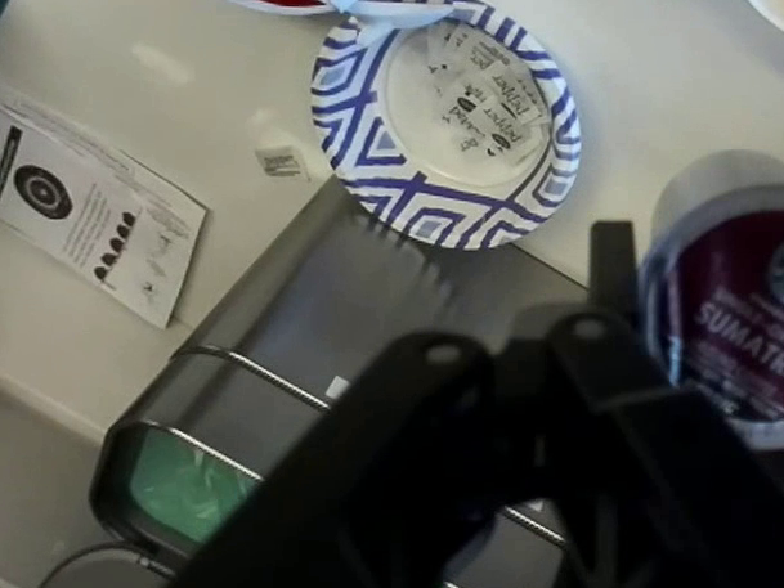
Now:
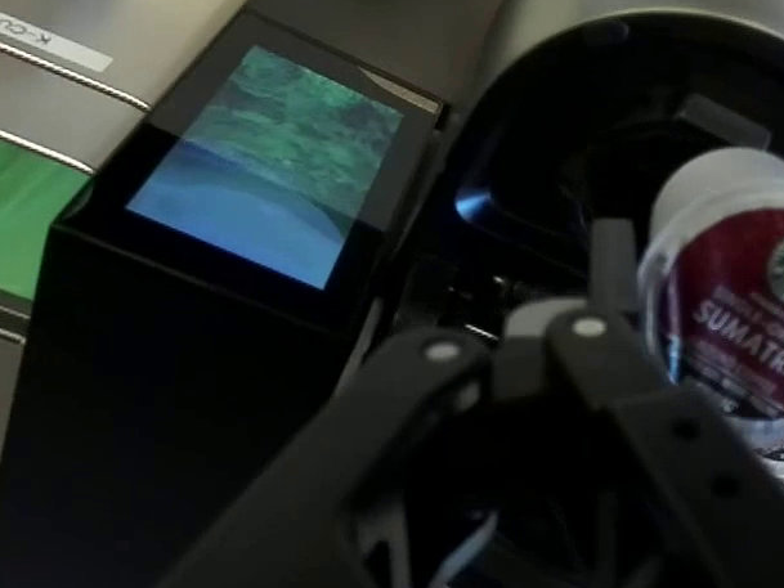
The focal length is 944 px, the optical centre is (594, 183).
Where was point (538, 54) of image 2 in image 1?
out of view
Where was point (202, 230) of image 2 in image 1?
out of view
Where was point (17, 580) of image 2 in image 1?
out of view
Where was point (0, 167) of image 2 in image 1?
hidden
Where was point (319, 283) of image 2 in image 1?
out of view
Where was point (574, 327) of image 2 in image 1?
on the gripper
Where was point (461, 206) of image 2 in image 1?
out of view
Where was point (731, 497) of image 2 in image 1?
on the gripper
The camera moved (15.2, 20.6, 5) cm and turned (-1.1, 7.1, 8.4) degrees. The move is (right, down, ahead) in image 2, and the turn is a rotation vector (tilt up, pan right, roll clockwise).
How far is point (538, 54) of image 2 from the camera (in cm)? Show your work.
Match in image 1: out of view, so can't triangulate
Estimated depth ≈ 24.0 cm
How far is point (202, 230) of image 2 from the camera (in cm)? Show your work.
Match in image 1: out of view, so can't triangulate
Estimated depth ≈ 26.0 cm
